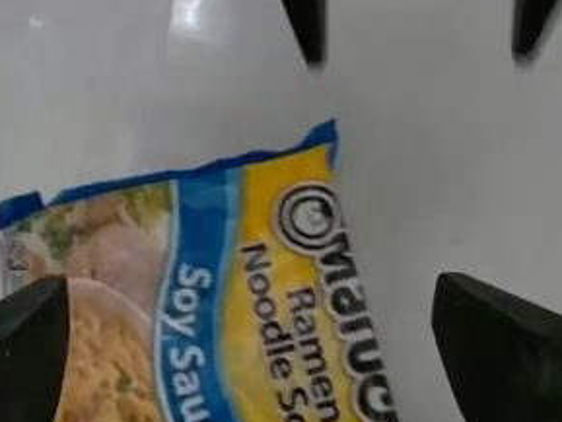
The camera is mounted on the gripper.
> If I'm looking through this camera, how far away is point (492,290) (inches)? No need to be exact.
4 in
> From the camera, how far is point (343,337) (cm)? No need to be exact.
18 cm
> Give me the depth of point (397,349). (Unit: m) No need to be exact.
0.21 m
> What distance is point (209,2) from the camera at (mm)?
245 mm
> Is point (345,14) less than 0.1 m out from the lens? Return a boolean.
false
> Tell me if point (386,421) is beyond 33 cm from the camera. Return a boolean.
false
